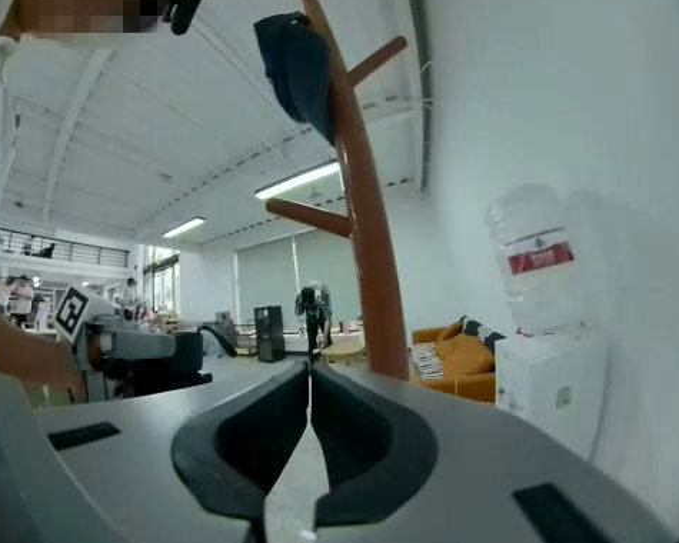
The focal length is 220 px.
What's the camera's distance to the dark blue cap at pixel column 295, row 70? Use meters.
0.15 meters

How much is the distance from the dark blue cap at pixel column 295, row 70 to point column 256, row 232? Use meters.
4.65 meters

In terms of distance from the camera, does point column 308, row 235 exceed point column 333, row 83? (Y/N)
Y

Point column 256, row 232: how much farther than point column 378, row 159? Use meters.
1.48 meters

Which sits in front relative to the camera, point column 223, row 312 or point column 459, row 310?
point column 459, row 310

